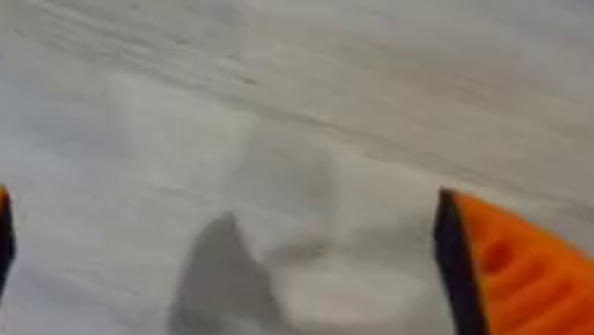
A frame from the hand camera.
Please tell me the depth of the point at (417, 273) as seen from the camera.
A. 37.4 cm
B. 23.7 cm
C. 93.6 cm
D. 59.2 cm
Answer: A
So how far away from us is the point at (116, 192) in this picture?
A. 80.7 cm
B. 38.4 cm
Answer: B
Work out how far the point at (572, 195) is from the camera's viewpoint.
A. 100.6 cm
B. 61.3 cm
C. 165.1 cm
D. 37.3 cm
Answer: D
